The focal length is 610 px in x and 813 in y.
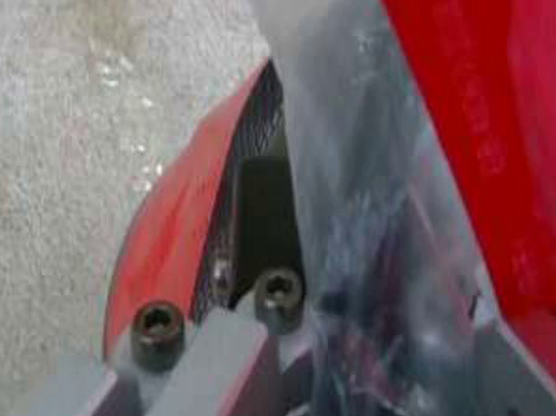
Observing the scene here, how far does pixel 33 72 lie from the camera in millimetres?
462

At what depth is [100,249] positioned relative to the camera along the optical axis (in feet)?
1.432

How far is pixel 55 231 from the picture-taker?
0.425 meters

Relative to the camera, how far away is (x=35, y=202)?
0.426 meters

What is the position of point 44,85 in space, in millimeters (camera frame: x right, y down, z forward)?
(-182, -72, 462)

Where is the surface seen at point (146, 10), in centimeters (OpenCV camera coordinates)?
(-12.0, -13.4, 53.9)

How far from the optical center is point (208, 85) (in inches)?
21.29

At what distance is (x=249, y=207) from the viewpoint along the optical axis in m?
0.120

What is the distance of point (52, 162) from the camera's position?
1.452 ft

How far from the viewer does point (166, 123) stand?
0.504 m

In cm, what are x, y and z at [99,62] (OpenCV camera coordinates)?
(-14.8, -9.0, 49.4)

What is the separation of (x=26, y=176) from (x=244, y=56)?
0.229 metres

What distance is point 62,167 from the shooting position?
0.445 metres

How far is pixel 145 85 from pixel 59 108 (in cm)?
7.6
